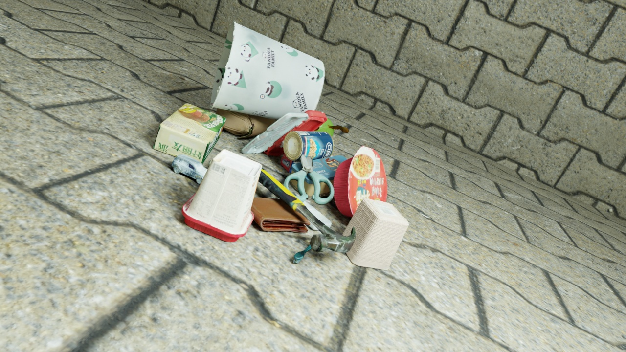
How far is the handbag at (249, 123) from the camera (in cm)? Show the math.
Edges: (215, 111), (274, 122)
Actual span ≈ 17.3 cm
Apparent span = √((274 − 215)² + (122 − 111)²) = 60 px
Focal length ≈ 450 px
Depth = focal length × actual span / apparent span = 450 × 17.3 / 60 = 129.8 cm
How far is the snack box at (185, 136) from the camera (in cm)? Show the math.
Edges: (161, 123), (216, 142)
Actual span ≈ 14.2 cm
Apparent span = √((216 − 161)² + (142 − 123)²) = 58 px
Depth = focal length × actual span / apparent span = 450 × 14.2 / 58 = 110.2 cm
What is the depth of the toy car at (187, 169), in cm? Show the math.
Edges: (173, 160), (204, 175)
Actual span ≈ 7.2 cm
Apparent span = √((204 − 173)² + (175 − 160)²) = 34 px
Depth = focal length × actual span / apparent span = 450 × 7.2 / 34 = 95.3 cm
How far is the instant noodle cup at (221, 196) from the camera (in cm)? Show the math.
Edges: (241, 156), (208, 234)
Actual span ≈ 14.8 cm
Apparent span = √((241 − 208)² + (234 − 156)²) = 85 px
Depth = focal length × actual span / apparent span = 450 × 14.8 / 85 = 78.4 cm
